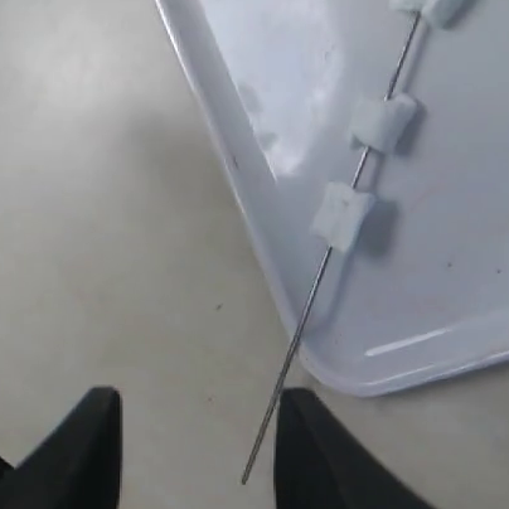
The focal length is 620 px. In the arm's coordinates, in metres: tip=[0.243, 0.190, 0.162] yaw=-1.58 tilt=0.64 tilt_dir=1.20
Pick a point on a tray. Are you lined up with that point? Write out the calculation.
Tray: at (478, 267)
Spot straight below the gripper: (427, 302)
Gap right in the picture ~ 0.018 m
Gap up in the picture ~ 0.016 m
Picture right, in the arm's axes = (cos(yaw), sin(yaw)) = (cos(-1.58), sin(-1.58)) = (-0.009, -1.000)
Picture up, in the arm's axes = (-sin(yaw), cos(yaw)) = (1.000, -0.009)
Move = gap right * picture right + gap up * picture up = 0.018 * (-0.009, -1.000) + 0.016 * (1.000, -0.009) = (0.016, -0.018) m
Goal = tip + move = (0.243, 0.190) + (0.016, -0.018) = (0.259, 0.172) m
Length of the move = sqrt(0.016**2 + (-0.018)**2) = 0.024 m
Lined up (within 0.02 m)? 0.024 >= 0.02, so no
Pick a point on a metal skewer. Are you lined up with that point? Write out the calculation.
Metal skewer: at (411, 35)
Spot straight below the gripper: (427, 302)
Gap right in the picture ~ -0.017 m
Gap up in the picture ~ 0.108 m
Picture right, in the arm's axes = (cos(yaw), sin(yaw)) = (cos(-1.58), sin(-1.58)) = (-0.009, -1.000)
Picture up, in the arm's axes = (-sin(yaw), cos(yaw)) = (1.000, -0.009)
Move = gap right * picture right + gap up * picture up = -0.017 * (-0.009, -1.000) + 0.108 * (1.000, -0.009) = (0.108, 0.016) m
Goal = tip + move = (0.243, 0.190) + (0.108, 0.016) = (0.351, 0.206) m
Length of the move = sqrt(0.108**2 + 0.016**2) = 0.109 m
Lined up (within 0.02 m)? 0.109 >= 0.02, so no
